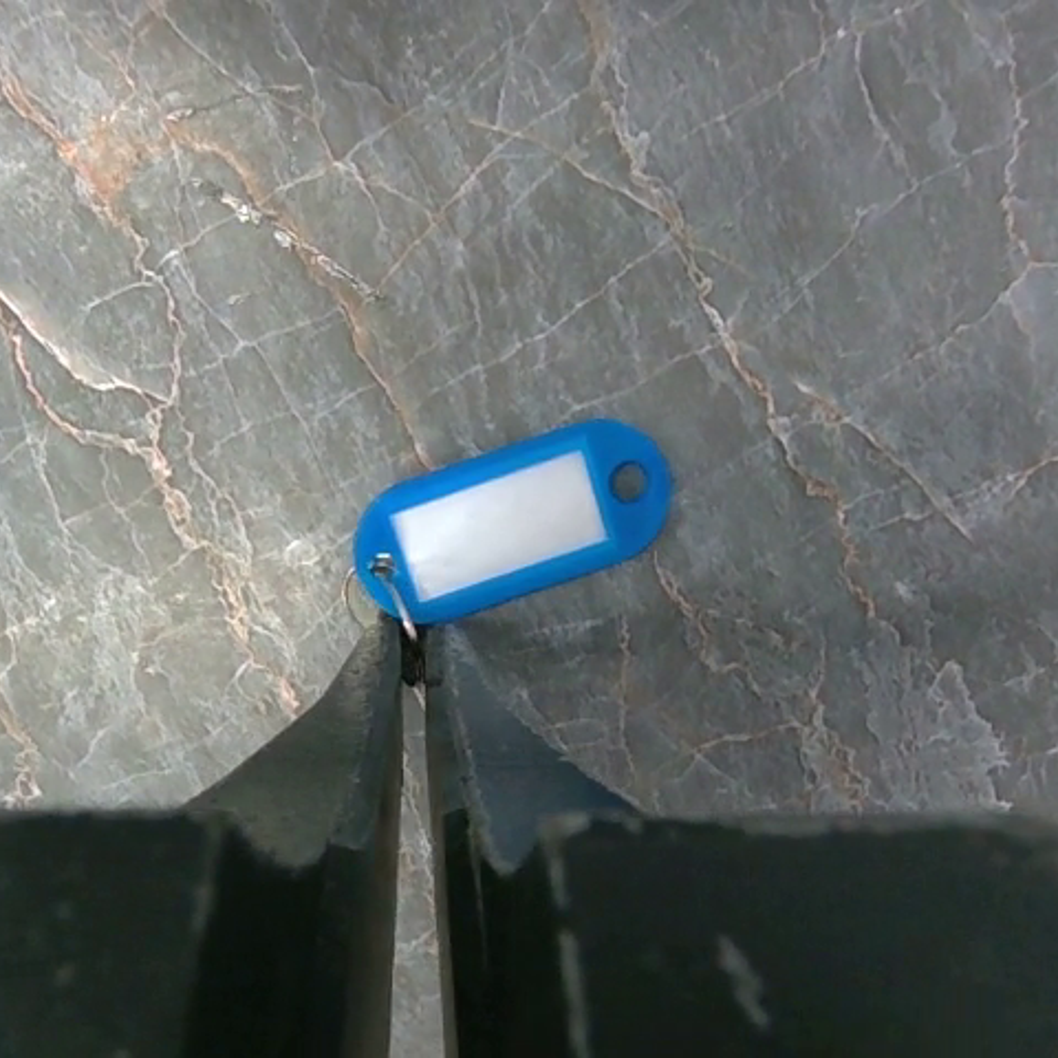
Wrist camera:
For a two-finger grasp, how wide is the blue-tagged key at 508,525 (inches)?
In reality, the blue-tagged key at 508,525 is 0.9 in wide.
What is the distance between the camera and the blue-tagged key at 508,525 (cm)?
The range from the camera to the blue-tagged key at 508,525 is 14.3 cm.
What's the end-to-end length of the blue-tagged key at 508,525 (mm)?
The actual length of the blue-tagged key at 508,525 is close to 50 mm.
